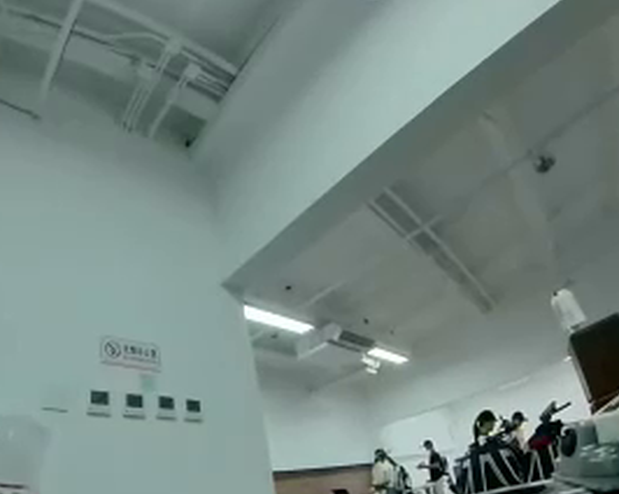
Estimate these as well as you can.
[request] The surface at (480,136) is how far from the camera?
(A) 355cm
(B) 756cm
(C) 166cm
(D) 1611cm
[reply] (A)
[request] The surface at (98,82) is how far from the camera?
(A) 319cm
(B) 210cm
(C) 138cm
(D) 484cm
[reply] (B)
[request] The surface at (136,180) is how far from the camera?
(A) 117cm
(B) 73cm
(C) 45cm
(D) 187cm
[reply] (D)
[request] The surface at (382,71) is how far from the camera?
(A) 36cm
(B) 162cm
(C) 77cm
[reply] (B)
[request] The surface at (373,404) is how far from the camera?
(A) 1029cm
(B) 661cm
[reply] (B)
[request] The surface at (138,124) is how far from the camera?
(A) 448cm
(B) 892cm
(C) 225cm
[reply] (C)
